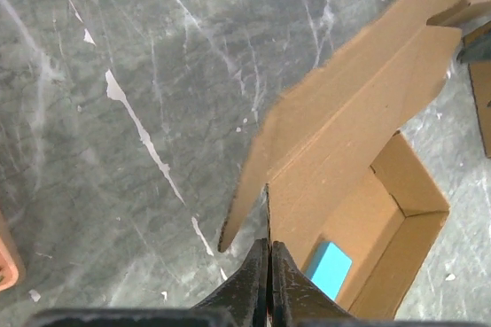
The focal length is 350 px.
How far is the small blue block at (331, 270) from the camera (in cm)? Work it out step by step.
Real size ≈ 3.0 cm
Endpoints: (311, 261), (345, 277)
Size in pixels = √((345 − 311)² + (277 − 261)²) = 38 px
Distance = focal length × real size / size in pixels = 350 × 3.0 / 38 = 27.6 cm
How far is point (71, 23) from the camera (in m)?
0.222
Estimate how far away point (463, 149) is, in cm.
44.4
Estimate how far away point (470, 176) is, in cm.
44.1
